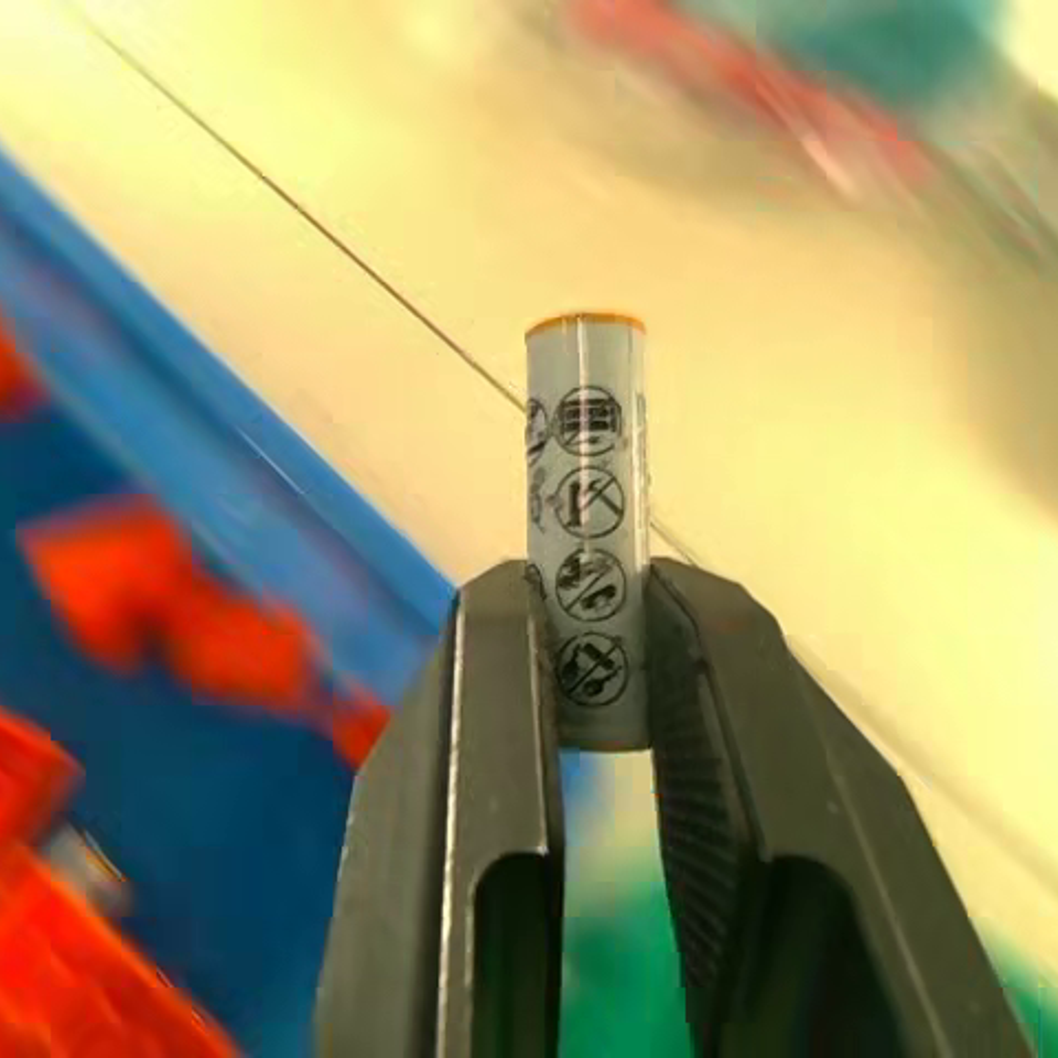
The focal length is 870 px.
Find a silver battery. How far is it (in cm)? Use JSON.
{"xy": [585, 439], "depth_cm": 9.6}
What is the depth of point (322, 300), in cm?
28.6
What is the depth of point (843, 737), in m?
0.066
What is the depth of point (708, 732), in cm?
6.6
